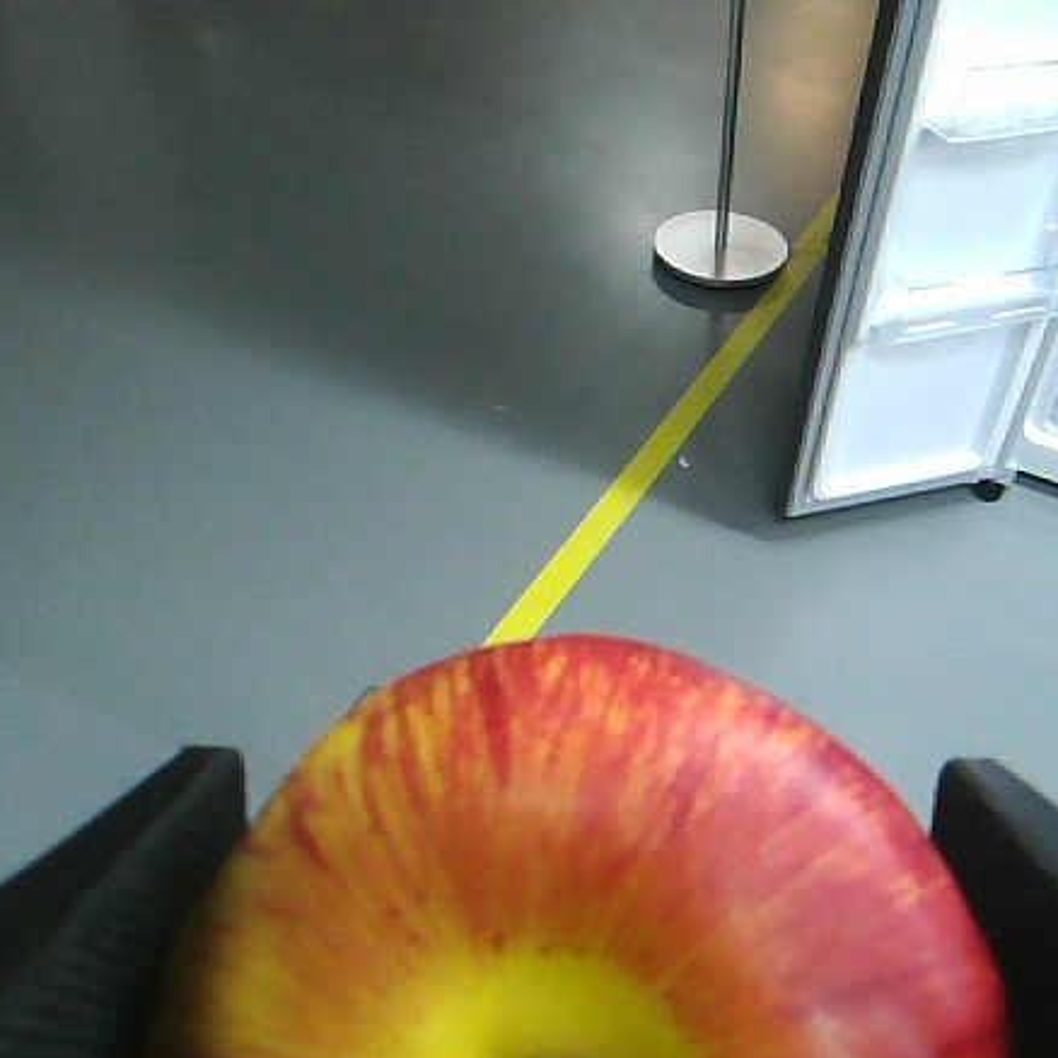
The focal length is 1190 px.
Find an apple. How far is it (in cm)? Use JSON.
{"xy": [576, 904], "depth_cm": 9.0}
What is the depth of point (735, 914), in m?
0.089
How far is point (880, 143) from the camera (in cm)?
137.1
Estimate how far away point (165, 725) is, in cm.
152.5
